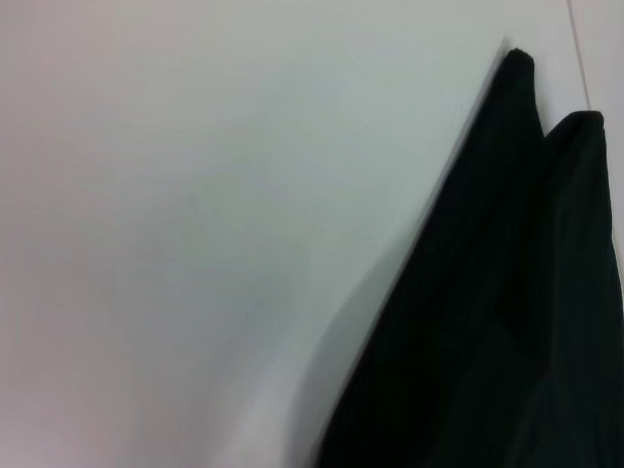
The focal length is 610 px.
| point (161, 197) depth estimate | 5.4 in |
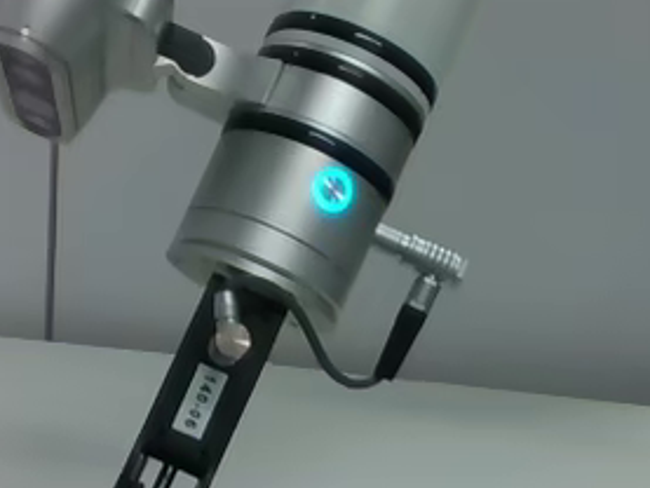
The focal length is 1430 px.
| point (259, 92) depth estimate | 15.2 in |
